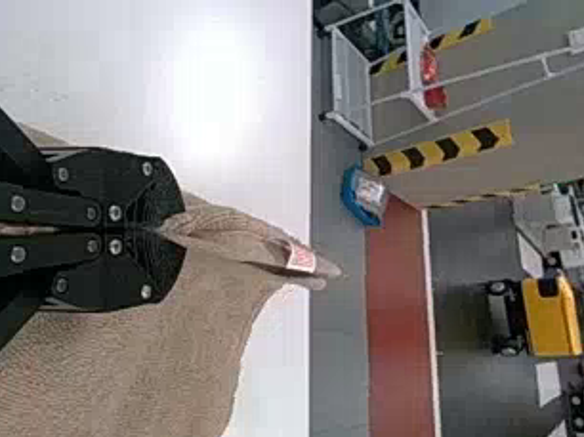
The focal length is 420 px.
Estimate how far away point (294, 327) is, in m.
0.452
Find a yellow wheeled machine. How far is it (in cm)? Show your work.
Pixel: (533, 304)
Edges: (531, 280), (538, 356)
Span in pixels = sqrt((538 - 531)^2 + (356 - 280)^2) = 76 px
Real span ≈ 69.9 cm
Depth = focal length * real span / span in pixels = 420 * 69.9 / 76 = 386.3 cm
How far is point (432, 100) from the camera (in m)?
2.048
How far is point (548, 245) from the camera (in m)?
7.065
